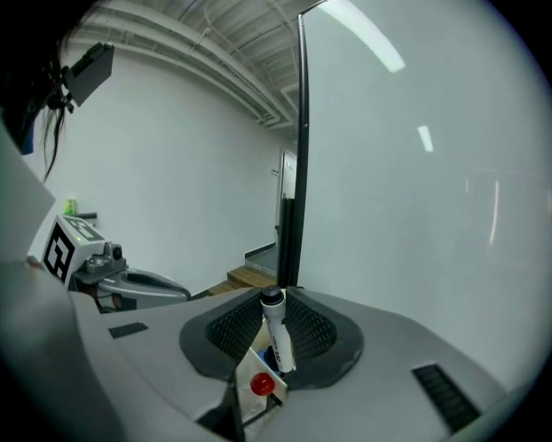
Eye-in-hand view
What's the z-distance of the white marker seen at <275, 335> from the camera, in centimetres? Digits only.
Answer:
9.4
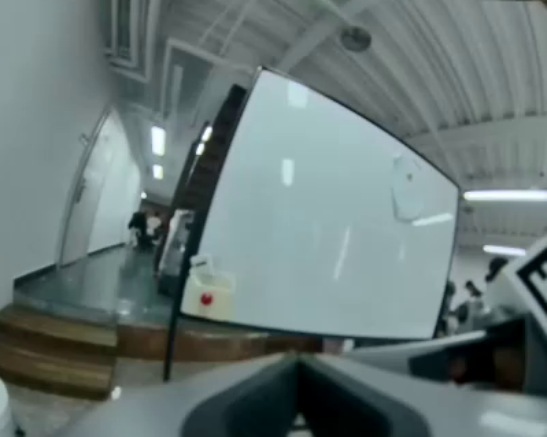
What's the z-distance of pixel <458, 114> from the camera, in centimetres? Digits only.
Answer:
161.0
